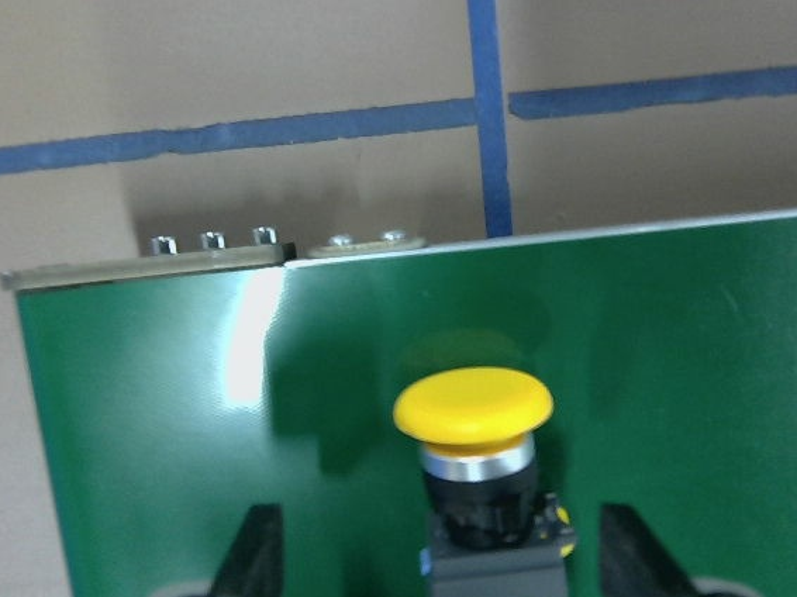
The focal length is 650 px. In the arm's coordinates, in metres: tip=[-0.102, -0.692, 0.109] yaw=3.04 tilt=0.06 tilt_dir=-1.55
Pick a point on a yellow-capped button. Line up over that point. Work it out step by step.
Yellow-capped button: pixel (472, 407)
Going straight down, the gripper lands at: (446, 512)
Offset right in the image ≈ 0.007 m
Offset up in the image ≈ 0.028 m
Image right, in the arm's axes = (cos(yaw), sin(yaw)) = (cos(3.04), sin(3.04)) = (-0.995, 0.101)
Image up, in the arm's axes = (-sin(yaw), cos(yaw)) = (-0.101, -0.995)
Move = offset right · image right + offset up · image up = 0.007 · (-0.995, 0.101) + 0.028 · (-0.101, -0.995) = (-0.010, -0.027) m
New position = tip + move = (-0.102, -0.692) + (-0.010, -0.027) = (-0.112, -0.719) m
Length of the move = √((-0.010)² + (-0.027)²) = 0.029 m
Lined up to begin with (within 0.02 m)? 0.029 ≥ 0.02, so no
